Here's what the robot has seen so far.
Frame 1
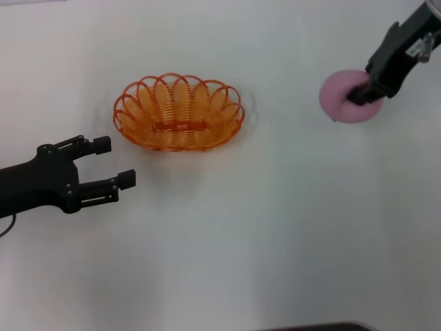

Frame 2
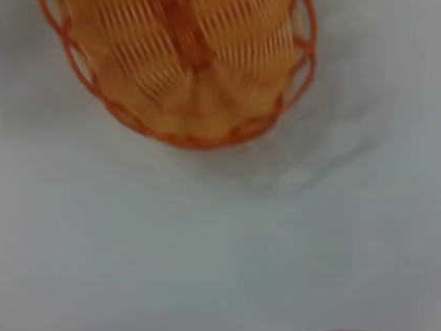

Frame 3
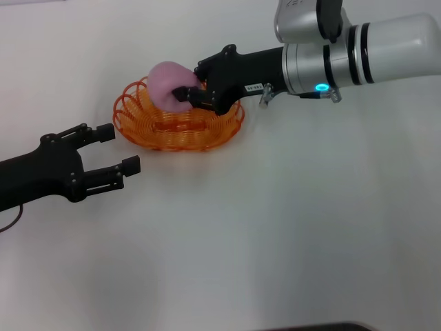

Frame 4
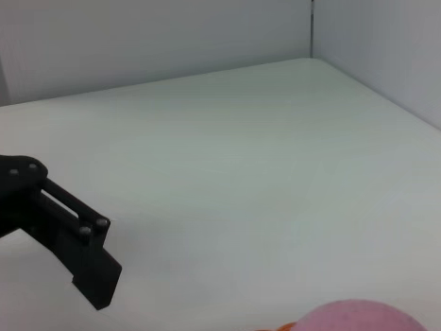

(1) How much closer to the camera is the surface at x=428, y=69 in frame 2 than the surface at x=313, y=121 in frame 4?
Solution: 10.2 inches
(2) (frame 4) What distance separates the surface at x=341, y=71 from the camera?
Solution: 28.2 inches
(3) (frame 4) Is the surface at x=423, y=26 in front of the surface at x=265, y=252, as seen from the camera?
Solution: no
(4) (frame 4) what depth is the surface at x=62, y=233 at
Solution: 9.5 inches
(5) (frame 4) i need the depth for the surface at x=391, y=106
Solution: 24.4 inches
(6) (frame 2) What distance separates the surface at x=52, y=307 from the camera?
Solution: 11.9 inches
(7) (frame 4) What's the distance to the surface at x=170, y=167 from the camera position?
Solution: 20.7 inches
